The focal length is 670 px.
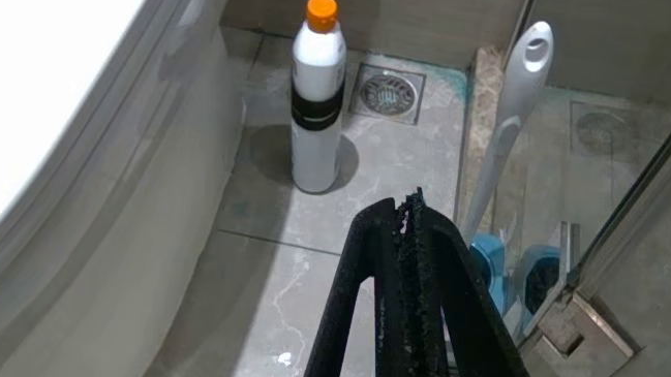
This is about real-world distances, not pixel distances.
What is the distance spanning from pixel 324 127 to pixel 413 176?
17.1 cm

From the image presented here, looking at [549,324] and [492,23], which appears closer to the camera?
[549,324]

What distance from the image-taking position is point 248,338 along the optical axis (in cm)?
75.9

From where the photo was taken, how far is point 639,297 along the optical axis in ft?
1.324

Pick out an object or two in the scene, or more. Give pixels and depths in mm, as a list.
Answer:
- floor drain (388, 92): 973 mm

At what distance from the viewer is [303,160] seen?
0.831m

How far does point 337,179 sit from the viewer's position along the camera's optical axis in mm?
887

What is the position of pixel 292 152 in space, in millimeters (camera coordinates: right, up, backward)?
(-56, 44, -837)

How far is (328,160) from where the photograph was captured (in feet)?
2.729

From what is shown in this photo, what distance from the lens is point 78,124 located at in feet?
1.355

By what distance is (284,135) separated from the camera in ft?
3.029

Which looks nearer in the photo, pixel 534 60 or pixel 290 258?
pixel 534 60

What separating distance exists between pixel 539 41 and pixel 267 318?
0.475 m

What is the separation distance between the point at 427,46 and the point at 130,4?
0.571 metres

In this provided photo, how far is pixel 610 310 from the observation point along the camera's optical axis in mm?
424

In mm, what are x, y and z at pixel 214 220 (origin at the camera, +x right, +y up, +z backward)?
(-156, -42, -846)

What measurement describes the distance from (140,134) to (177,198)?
0.311 m

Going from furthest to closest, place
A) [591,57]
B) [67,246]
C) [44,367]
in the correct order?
1. [591,57]
2. [44,367]
3. [67,246]
